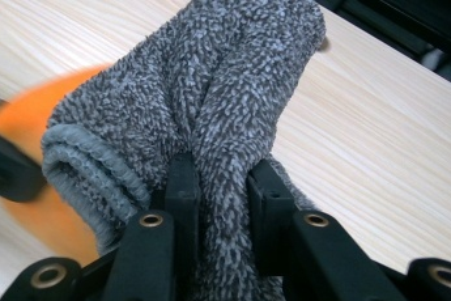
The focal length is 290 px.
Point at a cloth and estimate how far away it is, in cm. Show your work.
Pixel: (203, 98)
Endpoints: (47, 130), (260, 158)
Apparent size = √((260 − 47)² + (158 − 130)²) = 215 px
True size ≈ 7.1 cm
Depth = focal length × true size ÷ apparent size = 290 × 7.1 ÷ 215 = 9.6 cm
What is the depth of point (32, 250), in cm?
18.9
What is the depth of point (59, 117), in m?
0.098
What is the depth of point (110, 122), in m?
0.096
